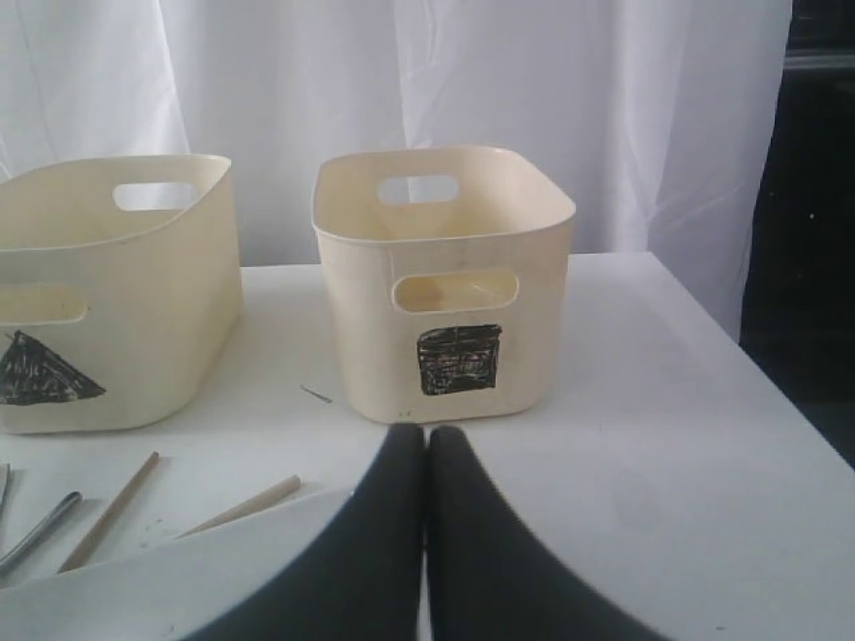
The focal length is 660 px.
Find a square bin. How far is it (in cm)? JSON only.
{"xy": [448, 267], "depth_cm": 38.1}
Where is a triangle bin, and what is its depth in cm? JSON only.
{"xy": [120, 307], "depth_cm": 42.0}
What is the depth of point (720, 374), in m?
0.503
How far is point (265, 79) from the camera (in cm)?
71.1
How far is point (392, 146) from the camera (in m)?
0.747
